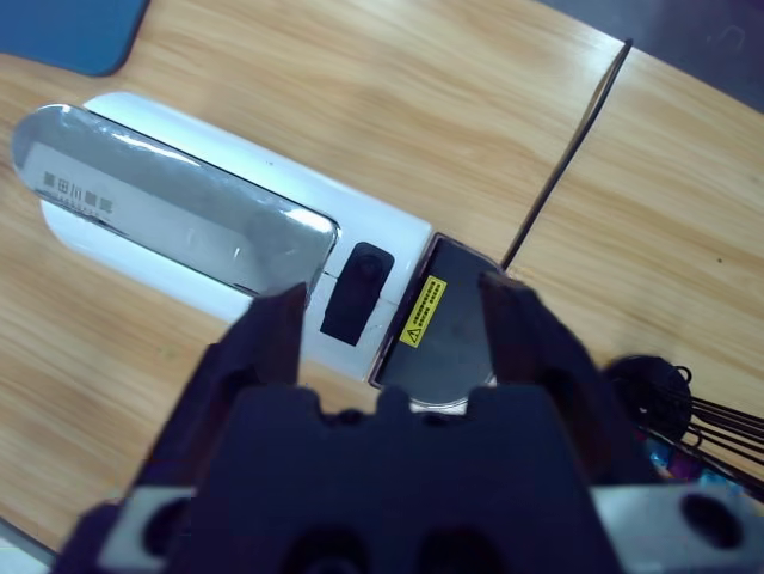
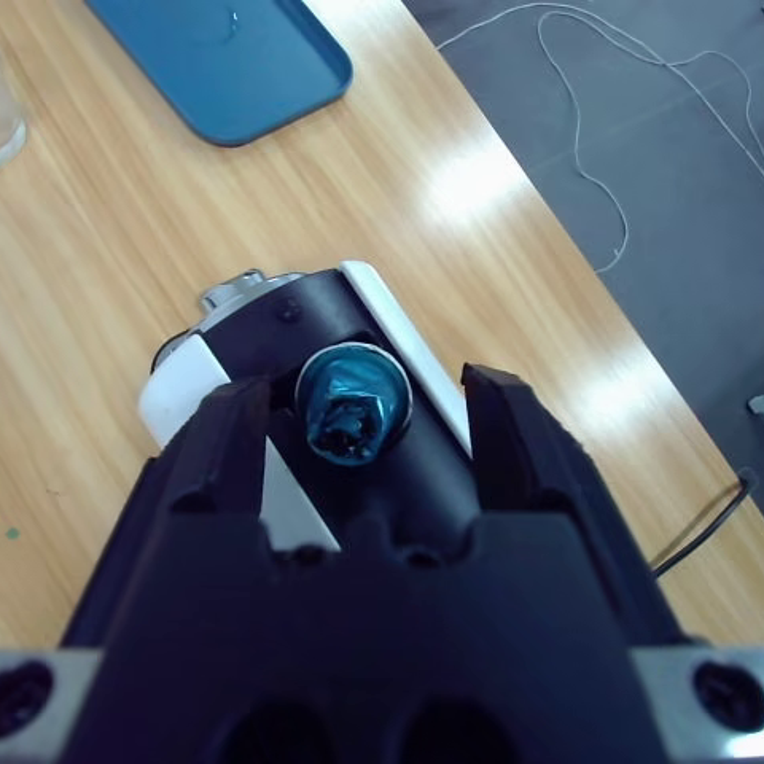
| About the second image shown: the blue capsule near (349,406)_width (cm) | 3 |
